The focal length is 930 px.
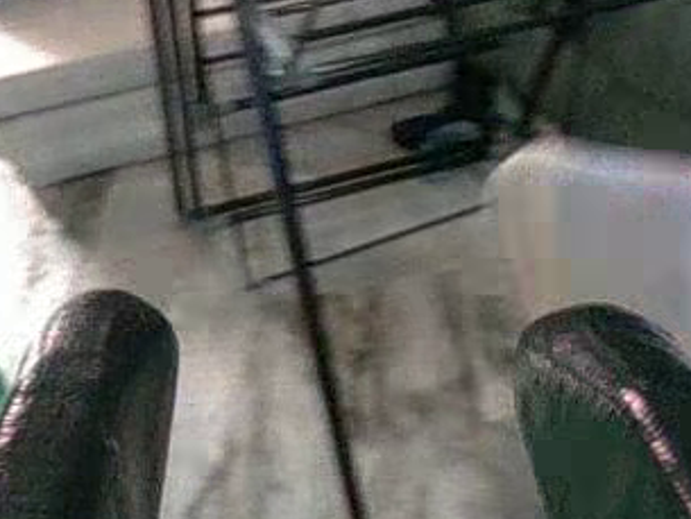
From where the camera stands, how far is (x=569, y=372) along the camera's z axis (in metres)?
0.09

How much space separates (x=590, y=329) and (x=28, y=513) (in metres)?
0.06

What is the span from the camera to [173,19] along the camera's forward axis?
3.185 ft

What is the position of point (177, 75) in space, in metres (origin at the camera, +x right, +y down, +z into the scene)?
(-0.194, -0.211, 1.052)

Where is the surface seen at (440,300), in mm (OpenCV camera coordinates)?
(123, 54, 1208)

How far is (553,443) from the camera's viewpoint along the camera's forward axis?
0.306ft

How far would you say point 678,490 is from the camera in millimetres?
67

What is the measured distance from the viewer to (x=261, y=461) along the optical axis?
1010 mm

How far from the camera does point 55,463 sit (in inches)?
2.57

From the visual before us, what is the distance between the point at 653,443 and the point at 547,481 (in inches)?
1.02

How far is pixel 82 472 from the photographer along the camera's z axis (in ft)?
0.21

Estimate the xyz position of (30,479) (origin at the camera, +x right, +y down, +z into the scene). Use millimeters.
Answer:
(-23, 16, 64)

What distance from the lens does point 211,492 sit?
98.1 centimetres

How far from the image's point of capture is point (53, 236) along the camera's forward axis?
137.3cm
